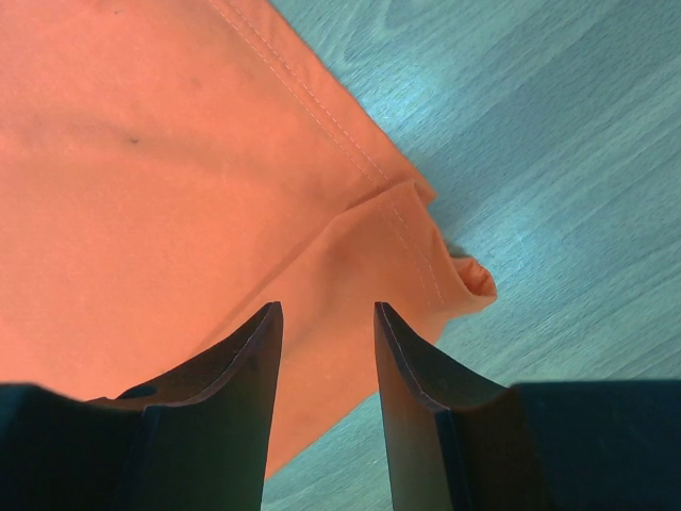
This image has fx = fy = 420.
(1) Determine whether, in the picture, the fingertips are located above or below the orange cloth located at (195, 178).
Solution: below
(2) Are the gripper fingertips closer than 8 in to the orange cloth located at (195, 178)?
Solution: yep
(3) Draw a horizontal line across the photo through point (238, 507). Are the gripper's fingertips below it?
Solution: nope
